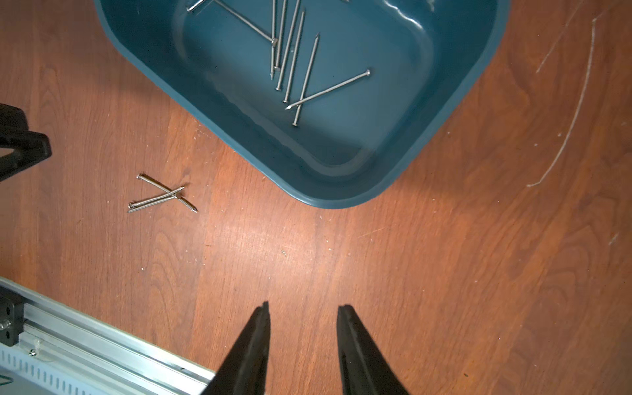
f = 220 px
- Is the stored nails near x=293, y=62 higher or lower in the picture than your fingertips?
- Higher
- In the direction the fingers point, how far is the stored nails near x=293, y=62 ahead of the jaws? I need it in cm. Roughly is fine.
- Roughly 19 cm
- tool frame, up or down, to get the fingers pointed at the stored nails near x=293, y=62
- Up
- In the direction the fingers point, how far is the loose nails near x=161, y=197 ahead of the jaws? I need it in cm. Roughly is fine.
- Roughly 16 cm
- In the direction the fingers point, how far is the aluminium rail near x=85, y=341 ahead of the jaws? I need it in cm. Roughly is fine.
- Roughly 10 cm
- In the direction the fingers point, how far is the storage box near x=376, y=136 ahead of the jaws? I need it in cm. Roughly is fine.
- Roughly 16 cm
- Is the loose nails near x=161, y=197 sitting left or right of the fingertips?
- Left
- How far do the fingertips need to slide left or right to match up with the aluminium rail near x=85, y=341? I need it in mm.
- 275 mm to the left
